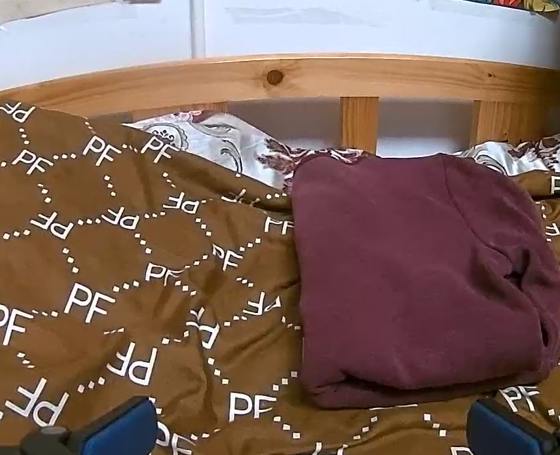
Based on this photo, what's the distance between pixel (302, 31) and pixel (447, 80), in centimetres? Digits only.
20.2
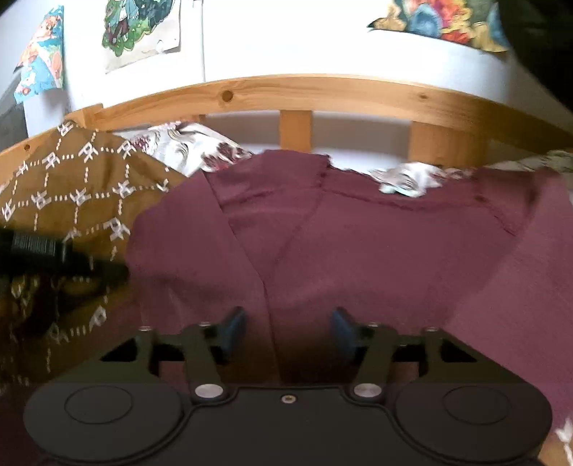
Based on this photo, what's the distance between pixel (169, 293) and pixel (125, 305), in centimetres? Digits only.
5.5
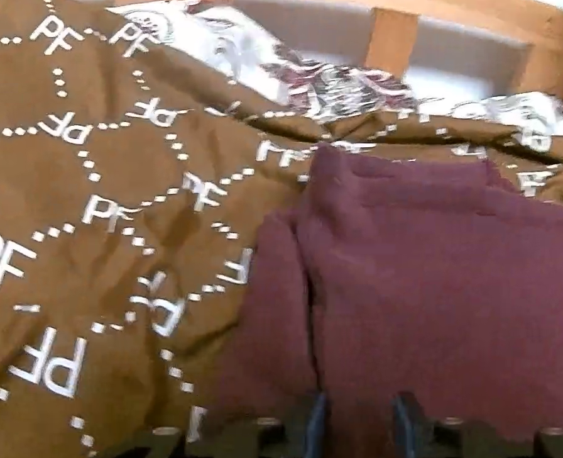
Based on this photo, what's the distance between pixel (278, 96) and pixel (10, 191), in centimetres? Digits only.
24.7
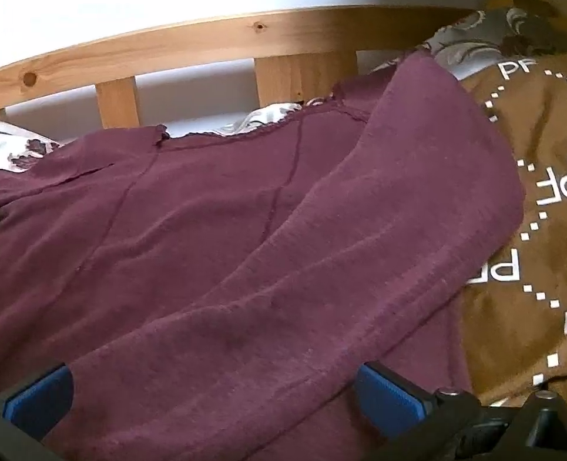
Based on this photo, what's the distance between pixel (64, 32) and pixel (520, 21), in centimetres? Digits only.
54.4
